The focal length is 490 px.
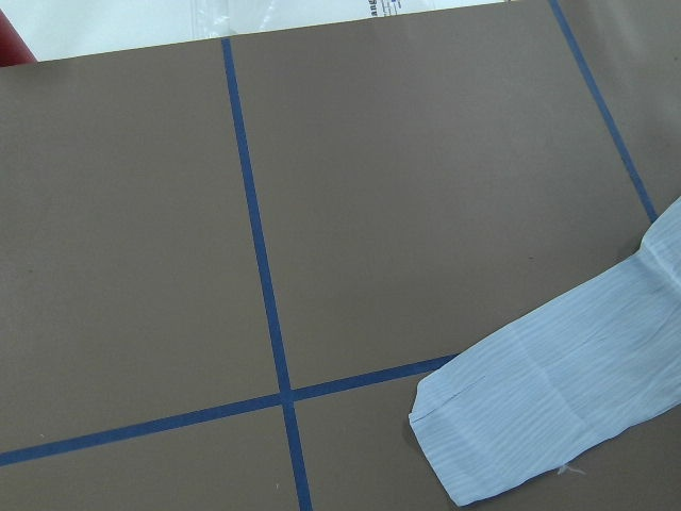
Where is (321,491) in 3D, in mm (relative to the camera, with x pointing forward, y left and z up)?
(409, 16, -193)

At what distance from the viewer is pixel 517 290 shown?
1.571 ft

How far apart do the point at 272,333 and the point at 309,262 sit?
0.250ft

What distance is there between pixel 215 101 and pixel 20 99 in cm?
20.3

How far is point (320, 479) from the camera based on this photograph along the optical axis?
412mm

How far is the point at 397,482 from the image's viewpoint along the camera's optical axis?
1.362 feet

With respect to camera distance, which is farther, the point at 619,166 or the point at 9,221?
the point at 619,166

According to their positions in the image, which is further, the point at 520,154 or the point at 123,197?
the point at 520,154

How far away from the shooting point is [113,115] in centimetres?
51.9

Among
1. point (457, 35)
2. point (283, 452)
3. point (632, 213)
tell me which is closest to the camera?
point (283, 452)

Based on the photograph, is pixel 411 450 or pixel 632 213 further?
pixel 632 213

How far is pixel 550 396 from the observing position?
0.444 metres

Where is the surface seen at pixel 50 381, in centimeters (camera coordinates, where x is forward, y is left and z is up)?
(42.6, 25.1, -10.6)

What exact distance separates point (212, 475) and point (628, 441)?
363 millimetres

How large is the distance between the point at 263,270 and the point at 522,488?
0.975ft

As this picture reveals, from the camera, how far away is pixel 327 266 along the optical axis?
47.5cm

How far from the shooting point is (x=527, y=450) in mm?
426

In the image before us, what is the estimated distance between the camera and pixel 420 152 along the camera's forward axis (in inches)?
20.64

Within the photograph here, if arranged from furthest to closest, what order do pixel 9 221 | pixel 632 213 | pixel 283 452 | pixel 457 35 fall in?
pixel 457 35
pixel 632 213
pixel 9 221
pixel 283 452

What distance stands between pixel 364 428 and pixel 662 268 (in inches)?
13.27

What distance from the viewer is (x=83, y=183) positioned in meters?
0.491

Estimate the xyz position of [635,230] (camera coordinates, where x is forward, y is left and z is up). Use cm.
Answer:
(50.7, -30.3, 2.9)

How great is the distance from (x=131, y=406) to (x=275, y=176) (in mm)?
252
